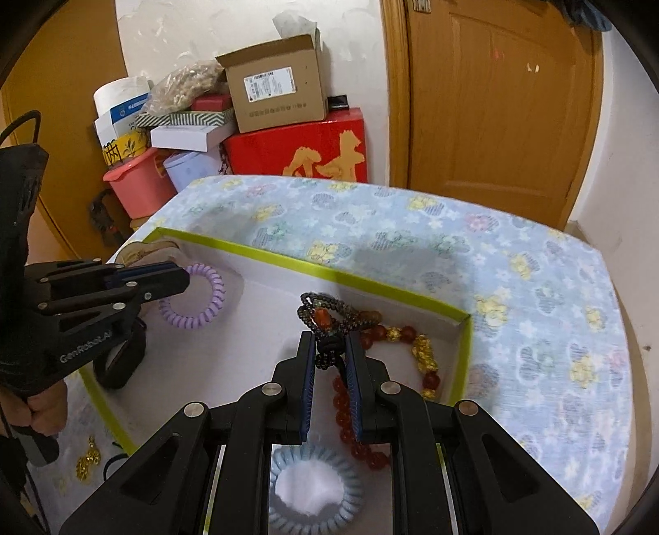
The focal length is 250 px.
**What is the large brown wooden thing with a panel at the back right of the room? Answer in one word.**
Door

**What distance is the orange bead at (323,317) from the camera at, in m? Number only.**
0.134

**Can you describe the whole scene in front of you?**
A shallow white tray with a lime-green rim sits on a table covered by a pale blue patterned cloth, holding coiled hair ties and beaded jewellery. My black gripper jaws reach in from the bottom, and another black gripper held by a hand is on the left. Behind the table are stacked boxes and containers, a white wall and a wooden door.

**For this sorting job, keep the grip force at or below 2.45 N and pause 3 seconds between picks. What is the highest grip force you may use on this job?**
The highest grip force I may use is 2.45 N.

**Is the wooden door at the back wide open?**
No, it's closed.

**i need the depth for the spot at pixel (179,349)
Measure in m. Number only.**
0.155

